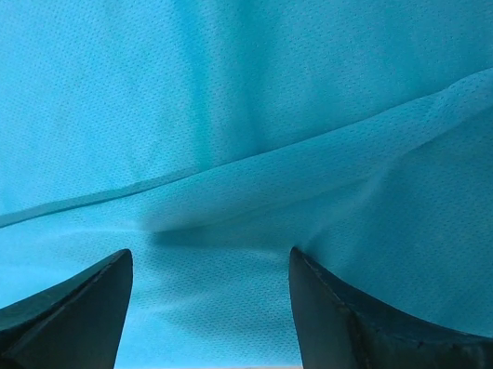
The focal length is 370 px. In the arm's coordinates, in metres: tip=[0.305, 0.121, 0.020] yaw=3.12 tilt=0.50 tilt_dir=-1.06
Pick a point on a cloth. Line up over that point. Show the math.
Cloth: at (206, 132)
Where the gripper would land: (216, 247)
Gap right in the image ≈ -0.003 m
Gap up in the image ≈ 0.049 m
Image right, in the arm's axes = (cos(yaw), sin(yaw)) = (cos(3.12), sin(3.12)) = (-1.000, 0.022)
Image up, in the arm's axes = (-sin(yaw), cos(yaw)) = (-0.022, -1.000)
Move = gap right × image right + gap up × image up = -0.003 × (-1.000, 0.022) + 0.049 × (-0.022, -1.000) = (0.002, -0.049) m
Goal = tip + move = (0.305, 0.121) + (0.002, -0.049) = (0.307, 0.072) m
Distance to move = √(0.002² + (-0.049)²) = 0.049 m
Lined up before the move (within 0.02 m)? 0.049 ≥ 0.02, so no
